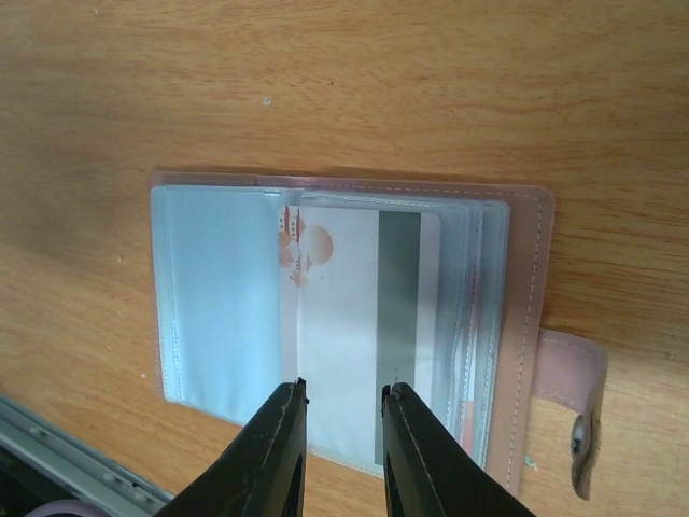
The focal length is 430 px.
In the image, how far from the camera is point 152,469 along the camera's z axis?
229 millimetres

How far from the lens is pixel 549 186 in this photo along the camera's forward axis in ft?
0.38

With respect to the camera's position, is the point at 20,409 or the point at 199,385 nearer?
the point at 199,385

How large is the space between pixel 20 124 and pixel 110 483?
22.1 cm

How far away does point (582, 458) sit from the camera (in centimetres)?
12.5

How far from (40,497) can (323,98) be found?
0.31 m

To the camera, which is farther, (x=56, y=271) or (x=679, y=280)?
(x=56, y=271)

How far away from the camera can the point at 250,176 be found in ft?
0.53

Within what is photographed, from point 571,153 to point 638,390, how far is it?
67 mm

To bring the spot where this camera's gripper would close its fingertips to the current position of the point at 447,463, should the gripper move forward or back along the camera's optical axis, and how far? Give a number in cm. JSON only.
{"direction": "back", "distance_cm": 3.5}

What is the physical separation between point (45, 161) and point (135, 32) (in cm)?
9.3

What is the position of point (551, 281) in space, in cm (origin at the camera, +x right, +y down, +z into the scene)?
(6.0, 0.7, 11.9)

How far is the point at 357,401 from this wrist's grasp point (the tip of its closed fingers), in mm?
52

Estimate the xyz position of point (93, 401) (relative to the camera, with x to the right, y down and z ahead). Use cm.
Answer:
(-14.4, 8.5, 24.3)

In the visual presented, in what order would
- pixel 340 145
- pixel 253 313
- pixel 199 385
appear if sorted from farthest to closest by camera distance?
1. pixel 199 385
2. pixel 253 313
3. pixel 340 145

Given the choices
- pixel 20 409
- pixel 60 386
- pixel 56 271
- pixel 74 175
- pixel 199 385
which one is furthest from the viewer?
pixel 20 409

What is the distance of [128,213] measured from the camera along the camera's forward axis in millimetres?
197

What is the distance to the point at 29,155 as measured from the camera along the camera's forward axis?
0.23 m

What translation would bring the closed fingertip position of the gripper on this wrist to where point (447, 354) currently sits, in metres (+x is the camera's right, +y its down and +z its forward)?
(0.032, -0.003, 0.034)

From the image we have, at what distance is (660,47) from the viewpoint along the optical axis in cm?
9.9

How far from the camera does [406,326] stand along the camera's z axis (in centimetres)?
13.1

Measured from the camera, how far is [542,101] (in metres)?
0.11

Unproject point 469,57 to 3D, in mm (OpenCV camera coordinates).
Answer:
(36, -55, 118)

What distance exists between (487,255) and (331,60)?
0.08 meters

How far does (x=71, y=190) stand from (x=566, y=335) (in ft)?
0.75

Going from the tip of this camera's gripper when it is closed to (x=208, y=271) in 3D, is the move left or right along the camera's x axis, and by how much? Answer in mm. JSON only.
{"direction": "left", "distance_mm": 55}
